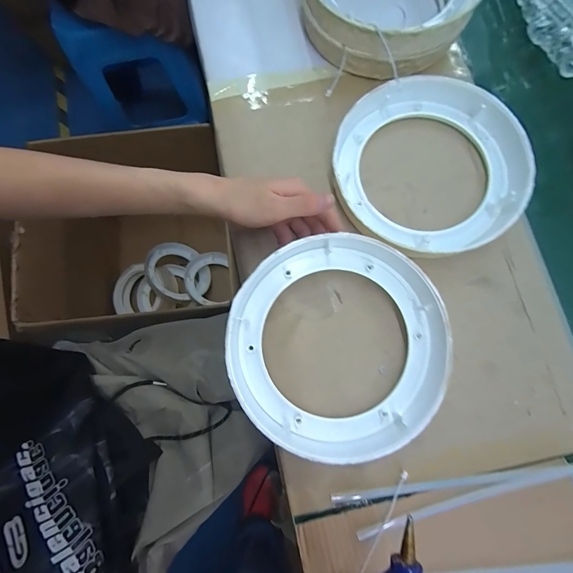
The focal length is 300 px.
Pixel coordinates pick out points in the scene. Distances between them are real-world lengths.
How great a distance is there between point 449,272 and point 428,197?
0.094m

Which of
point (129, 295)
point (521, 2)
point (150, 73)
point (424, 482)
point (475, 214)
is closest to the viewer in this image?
point (424, 482)

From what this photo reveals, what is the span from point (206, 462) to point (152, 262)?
78.1 cm

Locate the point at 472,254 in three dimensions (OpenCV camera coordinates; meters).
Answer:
(0.215, -0.037, 0.352)

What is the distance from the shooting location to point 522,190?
1.099 ft

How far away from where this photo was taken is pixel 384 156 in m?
0.381

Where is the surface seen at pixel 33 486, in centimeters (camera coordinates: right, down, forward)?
(-24.9, 19.6, 29.8)

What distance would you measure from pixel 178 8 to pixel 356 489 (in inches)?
39.36

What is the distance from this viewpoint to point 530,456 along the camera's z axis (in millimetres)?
311

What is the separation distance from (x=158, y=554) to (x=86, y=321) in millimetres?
488

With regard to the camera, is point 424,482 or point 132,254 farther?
point 132,254

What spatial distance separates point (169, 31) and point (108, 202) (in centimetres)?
73.3

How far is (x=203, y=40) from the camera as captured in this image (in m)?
0.439

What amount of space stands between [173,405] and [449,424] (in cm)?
32.7

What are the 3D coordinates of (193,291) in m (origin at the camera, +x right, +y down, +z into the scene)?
(-0.319, 0.016, 1.047)

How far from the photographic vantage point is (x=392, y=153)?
1.251 ft

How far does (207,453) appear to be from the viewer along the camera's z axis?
38.5cm

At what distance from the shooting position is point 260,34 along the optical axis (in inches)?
16.98

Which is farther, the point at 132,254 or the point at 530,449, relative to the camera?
the point at 132,254

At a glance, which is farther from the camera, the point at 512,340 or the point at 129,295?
the point at 129,295

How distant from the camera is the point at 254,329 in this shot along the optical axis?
0.317 meters

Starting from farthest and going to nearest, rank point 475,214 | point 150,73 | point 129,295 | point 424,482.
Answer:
point 150,73
point 129,295
point 475,214
point 424,482

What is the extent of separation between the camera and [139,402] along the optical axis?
1.313ft
